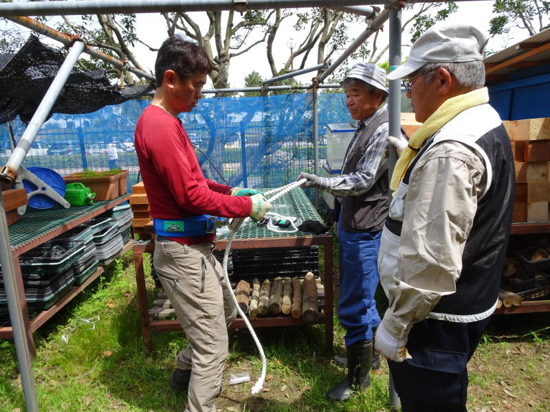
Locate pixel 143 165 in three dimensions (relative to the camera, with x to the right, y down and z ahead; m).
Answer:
(-0.72, -0.22, 2.03)

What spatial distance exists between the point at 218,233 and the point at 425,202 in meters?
2.32

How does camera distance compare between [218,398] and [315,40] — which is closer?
[218,398]

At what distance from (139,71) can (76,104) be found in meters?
0.92

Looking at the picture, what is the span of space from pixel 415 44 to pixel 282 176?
6.41 meters

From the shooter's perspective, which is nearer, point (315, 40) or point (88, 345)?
point (88, 345)

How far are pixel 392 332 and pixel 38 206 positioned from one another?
14.4 feet

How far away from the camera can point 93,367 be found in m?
3.09

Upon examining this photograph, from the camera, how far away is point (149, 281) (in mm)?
4824

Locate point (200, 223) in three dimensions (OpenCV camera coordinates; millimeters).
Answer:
(-443, 104, 2188)

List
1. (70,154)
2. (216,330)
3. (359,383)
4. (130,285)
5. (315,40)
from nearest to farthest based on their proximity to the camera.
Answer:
(216,330), (359,383), (130,285), (70,154), (315,40)

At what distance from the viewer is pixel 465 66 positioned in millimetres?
1334

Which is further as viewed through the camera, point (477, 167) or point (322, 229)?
point (322, 229)

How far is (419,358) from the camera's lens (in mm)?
1406

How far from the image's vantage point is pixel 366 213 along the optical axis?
2.51 meters

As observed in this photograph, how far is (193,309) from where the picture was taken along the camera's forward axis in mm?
2189

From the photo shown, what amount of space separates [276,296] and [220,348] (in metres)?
1.08

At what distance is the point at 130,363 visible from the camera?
3.12 meters

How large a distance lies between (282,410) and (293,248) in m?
1.77

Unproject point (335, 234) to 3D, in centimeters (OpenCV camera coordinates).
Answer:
(105, 50, 642)

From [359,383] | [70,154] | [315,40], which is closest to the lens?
[359,383]

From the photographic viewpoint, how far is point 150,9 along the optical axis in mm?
1985

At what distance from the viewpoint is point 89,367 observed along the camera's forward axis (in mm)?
3096
